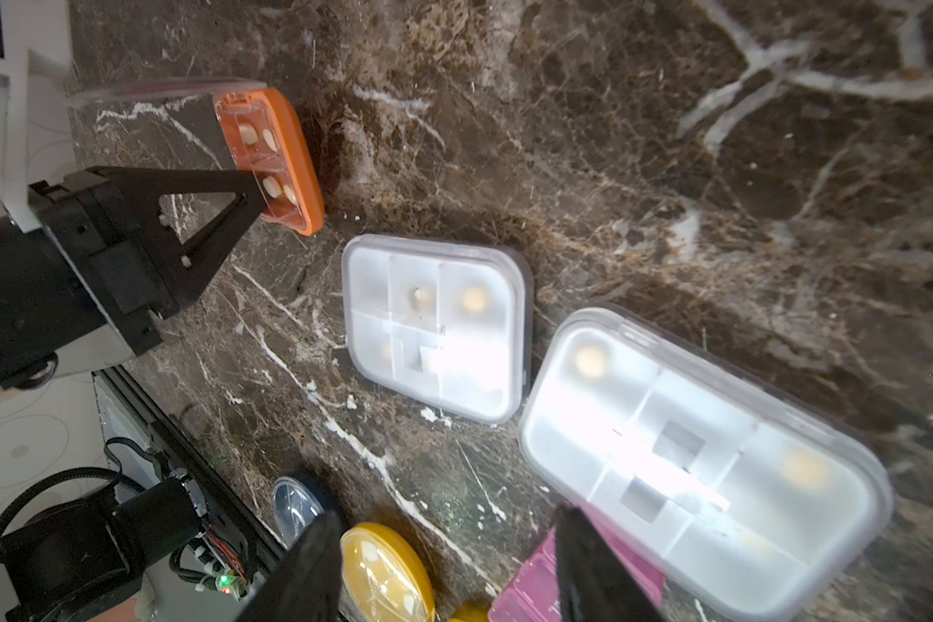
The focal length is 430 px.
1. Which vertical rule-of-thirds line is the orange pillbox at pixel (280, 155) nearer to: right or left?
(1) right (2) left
(2) left
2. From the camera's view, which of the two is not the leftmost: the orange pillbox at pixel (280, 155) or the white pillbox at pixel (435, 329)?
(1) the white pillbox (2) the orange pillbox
(1) the white pillbox
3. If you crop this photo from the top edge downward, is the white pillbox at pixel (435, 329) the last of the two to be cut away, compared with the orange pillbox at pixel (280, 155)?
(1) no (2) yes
(2) yes
